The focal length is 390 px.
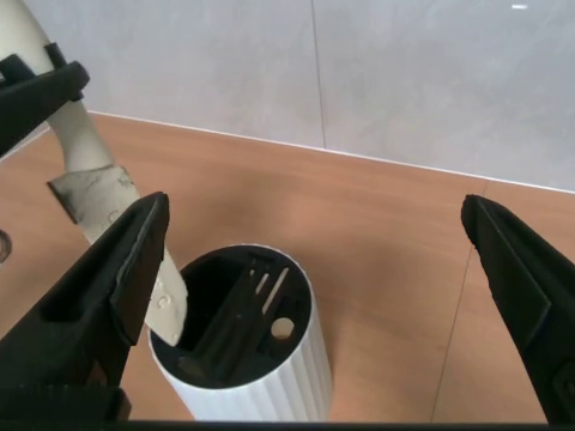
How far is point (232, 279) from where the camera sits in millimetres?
389

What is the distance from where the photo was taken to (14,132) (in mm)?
210

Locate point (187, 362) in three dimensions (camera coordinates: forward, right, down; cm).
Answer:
(32.0, -8.2, 12.1)

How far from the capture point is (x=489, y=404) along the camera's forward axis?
455mm

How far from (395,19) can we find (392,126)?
194 mm

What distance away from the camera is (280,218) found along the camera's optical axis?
739 mm

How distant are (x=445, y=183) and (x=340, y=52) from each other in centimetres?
31.3

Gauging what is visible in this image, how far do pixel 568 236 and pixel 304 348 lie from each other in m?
0.53

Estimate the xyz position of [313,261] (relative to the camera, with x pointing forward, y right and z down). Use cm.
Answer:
(65.0, 4.3, 7.7)

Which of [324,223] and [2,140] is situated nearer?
[2,140]

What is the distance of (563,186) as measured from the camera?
68.4cm

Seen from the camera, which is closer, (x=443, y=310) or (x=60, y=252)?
(x=443, y=310)

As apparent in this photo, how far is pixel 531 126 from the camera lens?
0.64 meters

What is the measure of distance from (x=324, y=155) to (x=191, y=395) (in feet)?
2.10

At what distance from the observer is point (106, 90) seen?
1.05 meters

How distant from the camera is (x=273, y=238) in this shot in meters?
0.70
